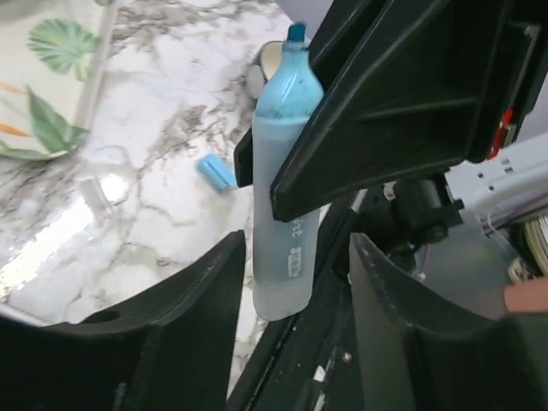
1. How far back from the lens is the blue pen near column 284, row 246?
It's roughly 13.3 cm from the lens.
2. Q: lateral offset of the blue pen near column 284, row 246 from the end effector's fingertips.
0.4 cm to the left, roughly.
